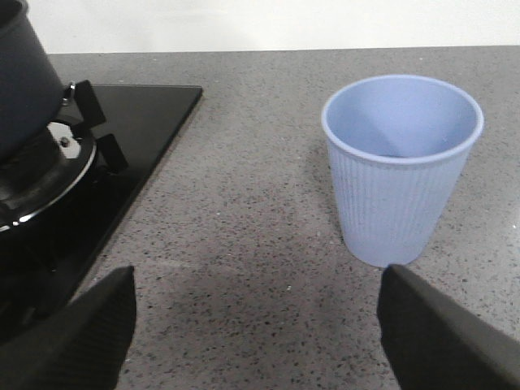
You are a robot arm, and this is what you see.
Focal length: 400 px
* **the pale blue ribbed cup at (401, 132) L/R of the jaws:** right
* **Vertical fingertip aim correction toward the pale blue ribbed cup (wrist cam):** up
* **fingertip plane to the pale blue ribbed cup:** 15.8cm
